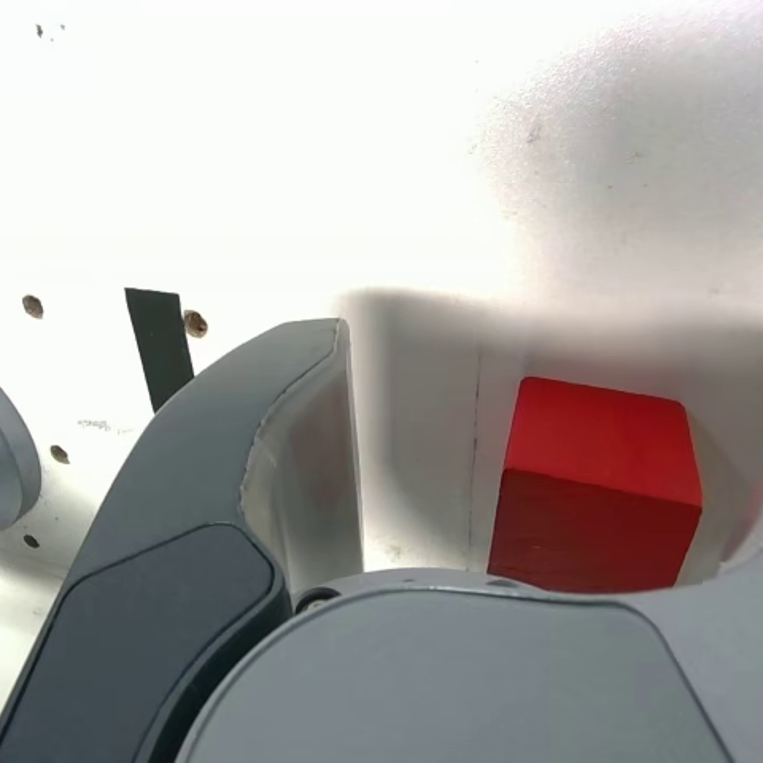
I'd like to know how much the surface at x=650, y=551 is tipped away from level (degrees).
5
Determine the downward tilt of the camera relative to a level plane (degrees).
56
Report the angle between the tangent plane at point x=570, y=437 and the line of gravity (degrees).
2
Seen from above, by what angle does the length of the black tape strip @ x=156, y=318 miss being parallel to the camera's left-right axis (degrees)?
88
